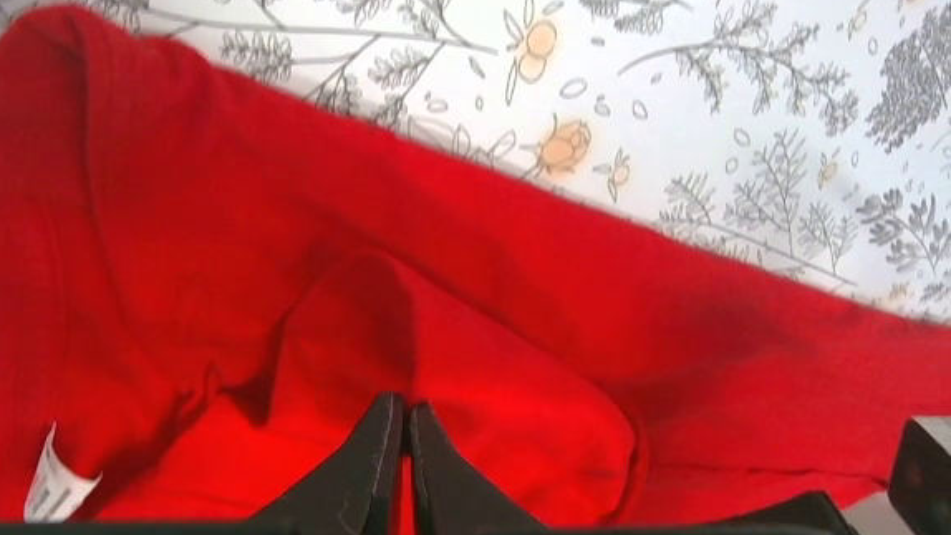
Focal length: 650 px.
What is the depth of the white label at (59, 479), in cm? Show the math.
Real size: about 1.7 cm
Edges: (36, 472), (91, 490)
Size in the image = sqrt((91 - 36)^2 + (490 - 472)^2) = 58 px
Distance from the camera = focal length * real size / size in the image = 650 * 1.7 / 58 = 19.1 cm
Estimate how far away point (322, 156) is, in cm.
18.1
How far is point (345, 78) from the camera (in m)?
0.180
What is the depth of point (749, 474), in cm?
40.1
